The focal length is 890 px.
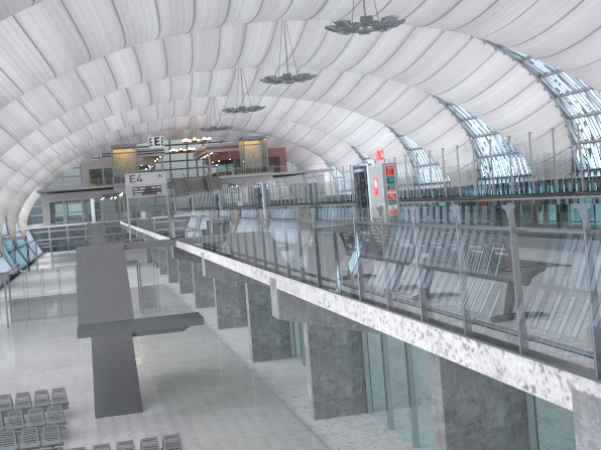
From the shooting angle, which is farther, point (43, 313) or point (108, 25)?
point (43, 313)

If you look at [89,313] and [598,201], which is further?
[89,313]

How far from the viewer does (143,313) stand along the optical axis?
53384mm

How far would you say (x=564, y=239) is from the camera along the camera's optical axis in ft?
18.2

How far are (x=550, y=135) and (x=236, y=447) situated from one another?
11137 mm

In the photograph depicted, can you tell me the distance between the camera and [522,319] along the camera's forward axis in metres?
6.21

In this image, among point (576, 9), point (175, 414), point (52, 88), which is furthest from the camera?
point (52, 88)

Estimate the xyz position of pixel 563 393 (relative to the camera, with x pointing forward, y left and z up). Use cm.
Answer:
(578, -169, -108)

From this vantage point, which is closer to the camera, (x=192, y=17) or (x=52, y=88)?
(x=192, y=17)

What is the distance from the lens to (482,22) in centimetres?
5346

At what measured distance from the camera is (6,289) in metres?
51.6

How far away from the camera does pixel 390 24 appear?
142ft

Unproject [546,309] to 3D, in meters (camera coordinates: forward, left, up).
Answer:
(5.87, -1.61, -0.55)

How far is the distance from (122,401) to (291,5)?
28.8 m

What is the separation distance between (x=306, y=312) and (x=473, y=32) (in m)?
44.5

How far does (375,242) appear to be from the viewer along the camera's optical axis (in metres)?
9.32

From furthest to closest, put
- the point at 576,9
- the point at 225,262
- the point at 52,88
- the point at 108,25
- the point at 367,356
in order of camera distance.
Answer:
the point at 52,88 → the point at 576,9 → the point at 108,25 → the point at 367,356 → the point at 225,262

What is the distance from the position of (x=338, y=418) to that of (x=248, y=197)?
29.4 m

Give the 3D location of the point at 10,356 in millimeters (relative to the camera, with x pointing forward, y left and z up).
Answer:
(40885, 13103, -5954)

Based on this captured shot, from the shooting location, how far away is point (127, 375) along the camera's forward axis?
29.8 metres

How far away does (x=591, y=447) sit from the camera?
5.50 metres

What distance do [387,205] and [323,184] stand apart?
16.3m

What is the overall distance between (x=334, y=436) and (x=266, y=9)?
3208 cm
